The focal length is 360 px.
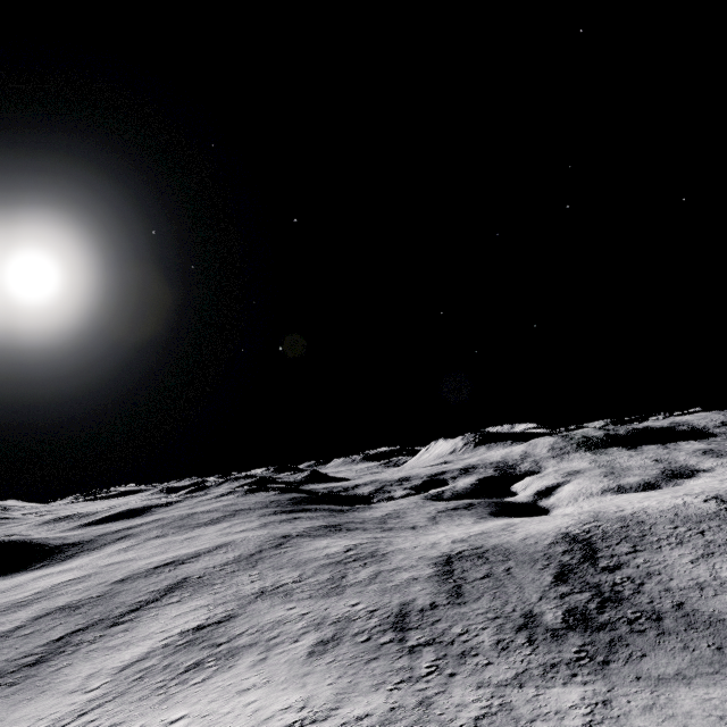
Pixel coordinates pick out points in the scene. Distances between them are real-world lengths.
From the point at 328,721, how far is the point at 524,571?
3083cm

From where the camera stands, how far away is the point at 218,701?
26.2m

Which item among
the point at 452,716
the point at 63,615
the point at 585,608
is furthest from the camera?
the point at 63,615

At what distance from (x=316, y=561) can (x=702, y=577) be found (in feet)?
158

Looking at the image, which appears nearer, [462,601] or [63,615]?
[462,601]

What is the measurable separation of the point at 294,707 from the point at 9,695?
33.5 m

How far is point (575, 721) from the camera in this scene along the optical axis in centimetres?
2014

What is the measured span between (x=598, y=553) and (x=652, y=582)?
894 cm

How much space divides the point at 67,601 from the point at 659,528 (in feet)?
305

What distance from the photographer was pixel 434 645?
3022cm

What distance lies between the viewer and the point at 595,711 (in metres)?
21.0

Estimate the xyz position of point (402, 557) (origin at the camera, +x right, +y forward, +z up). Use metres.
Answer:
(5.87, 54.47, -29.02)

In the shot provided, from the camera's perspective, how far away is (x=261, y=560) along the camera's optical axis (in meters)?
64.2

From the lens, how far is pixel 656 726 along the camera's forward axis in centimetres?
1941

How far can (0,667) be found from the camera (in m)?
41.3

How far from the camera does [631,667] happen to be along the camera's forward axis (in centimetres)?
2530

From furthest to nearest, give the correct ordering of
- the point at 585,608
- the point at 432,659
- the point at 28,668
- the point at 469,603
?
the point at 28,668
the point at 469,603
the point at 585,608
the point at 432,659

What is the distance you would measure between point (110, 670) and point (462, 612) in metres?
35.3

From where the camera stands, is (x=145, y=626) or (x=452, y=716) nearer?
(x=452, y=716)

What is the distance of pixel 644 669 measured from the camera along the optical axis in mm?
24938

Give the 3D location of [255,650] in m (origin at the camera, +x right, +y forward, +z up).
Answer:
(-10.06, 33.72, -26.61)

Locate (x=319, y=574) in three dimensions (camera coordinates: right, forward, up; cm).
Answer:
(-631, 5241, -3038)

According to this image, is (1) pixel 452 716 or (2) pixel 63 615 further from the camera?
(2) pixel 63 615
